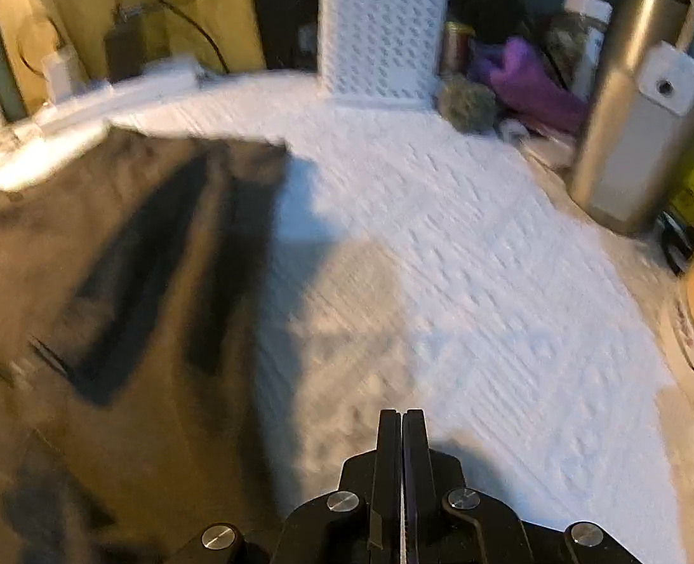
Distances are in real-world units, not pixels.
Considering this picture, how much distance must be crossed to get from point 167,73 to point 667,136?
417mm

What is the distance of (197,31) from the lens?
1.065ft

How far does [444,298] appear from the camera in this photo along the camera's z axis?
0.161 m

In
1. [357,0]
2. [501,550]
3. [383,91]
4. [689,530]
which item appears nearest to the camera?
[501,550]

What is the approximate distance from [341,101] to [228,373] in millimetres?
256

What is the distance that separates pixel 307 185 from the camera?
219mm

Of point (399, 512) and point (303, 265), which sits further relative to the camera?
point (303, 265)

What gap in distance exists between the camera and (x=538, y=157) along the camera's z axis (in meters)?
0.241

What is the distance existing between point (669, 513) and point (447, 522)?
0.108 meters

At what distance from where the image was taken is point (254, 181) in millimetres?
196

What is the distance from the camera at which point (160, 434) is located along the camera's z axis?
11.4 centimetres

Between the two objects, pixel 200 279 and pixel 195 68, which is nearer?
pixel 200 279

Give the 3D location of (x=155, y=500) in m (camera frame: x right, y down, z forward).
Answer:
(-0.062, 0.065, 0.098)

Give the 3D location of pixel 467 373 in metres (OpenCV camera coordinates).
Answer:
(0.044, 0.033, 0.137)

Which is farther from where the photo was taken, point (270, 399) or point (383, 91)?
point (383, 91)

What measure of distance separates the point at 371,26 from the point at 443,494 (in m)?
0.300

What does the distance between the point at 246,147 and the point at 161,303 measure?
0.128 meters

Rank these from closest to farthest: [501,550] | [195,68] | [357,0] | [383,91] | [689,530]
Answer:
[501,550] → [689,530] → [357,0] → [383,91] → [195,68]

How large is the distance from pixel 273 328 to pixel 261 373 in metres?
0.020

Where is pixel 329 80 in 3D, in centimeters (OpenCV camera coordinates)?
(-1.9, -16.6, 29.3)

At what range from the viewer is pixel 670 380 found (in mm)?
128

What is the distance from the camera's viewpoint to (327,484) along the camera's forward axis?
0.360 ft

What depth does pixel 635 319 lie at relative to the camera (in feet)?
0.497
